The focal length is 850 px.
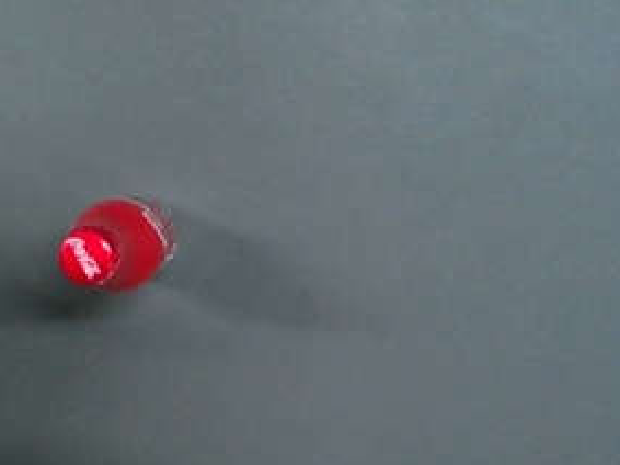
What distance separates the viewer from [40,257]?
568 millimetres

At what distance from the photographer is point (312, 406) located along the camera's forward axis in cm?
58.6

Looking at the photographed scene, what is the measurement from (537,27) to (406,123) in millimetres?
105

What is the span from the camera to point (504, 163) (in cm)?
58.6

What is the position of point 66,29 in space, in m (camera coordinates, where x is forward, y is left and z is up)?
(0.563, 0.163, 0.136)

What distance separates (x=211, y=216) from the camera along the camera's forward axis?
575mm

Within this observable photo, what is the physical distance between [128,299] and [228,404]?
0.333ft

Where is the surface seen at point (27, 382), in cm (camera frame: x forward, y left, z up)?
(57.1, 19.9, -10.5)

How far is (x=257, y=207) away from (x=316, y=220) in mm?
41

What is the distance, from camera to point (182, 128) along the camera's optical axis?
57.1 centimetres

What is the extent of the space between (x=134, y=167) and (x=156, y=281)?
0.08m

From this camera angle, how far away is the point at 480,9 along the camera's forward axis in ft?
1.90

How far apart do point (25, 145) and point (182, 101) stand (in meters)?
0.11

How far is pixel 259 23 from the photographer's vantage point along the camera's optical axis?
22.49 inches

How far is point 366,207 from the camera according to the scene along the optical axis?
581 mm

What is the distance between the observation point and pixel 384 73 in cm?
57.8

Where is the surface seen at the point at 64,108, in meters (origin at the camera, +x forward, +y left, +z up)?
(0.565, 0.166, 0.084)

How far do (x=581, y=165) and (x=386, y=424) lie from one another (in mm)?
218
